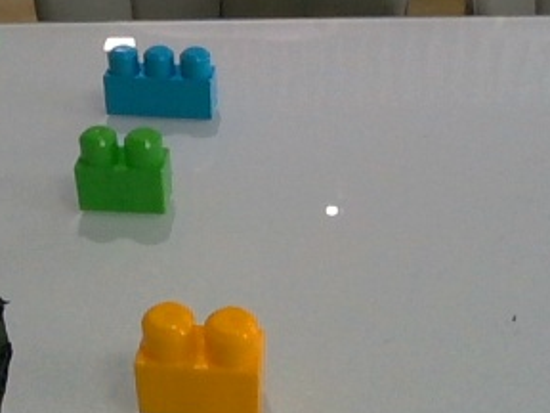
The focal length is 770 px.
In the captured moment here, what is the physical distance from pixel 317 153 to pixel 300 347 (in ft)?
0.708

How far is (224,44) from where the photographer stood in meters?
0.812

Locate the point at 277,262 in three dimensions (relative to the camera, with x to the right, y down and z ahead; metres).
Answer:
(0.001, 0.036, 0.515)

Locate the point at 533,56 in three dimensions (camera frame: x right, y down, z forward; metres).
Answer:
(0.271, -0.159, 0.805)

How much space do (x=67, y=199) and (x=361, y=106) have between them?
284 mm

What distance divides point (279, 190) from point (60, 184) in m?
0.171

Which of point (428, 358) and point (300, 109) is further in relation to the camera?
point (300, 109)

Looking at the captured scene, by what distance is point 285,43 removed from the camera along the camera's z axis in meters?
0.821

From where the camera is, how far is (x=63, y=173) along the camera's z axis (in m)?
0.599

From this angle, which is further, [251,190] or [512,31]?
[512,31]

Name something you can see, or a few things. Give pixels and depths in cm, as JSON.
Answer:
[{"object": "yellow block", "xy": [201, 364], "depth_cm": 38.4}]

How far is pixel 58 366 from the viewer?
17.16 inches

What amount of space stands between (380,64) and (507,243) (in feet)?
0.983

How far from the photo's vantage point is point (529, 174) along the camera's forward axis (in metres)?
0.612

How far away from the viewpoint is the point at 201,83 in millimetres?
647

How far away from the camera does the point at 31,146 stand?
632mm

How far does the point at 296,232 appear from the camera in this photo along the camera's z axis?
544 millimetres

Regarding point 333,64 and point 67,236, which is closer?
point 67,236
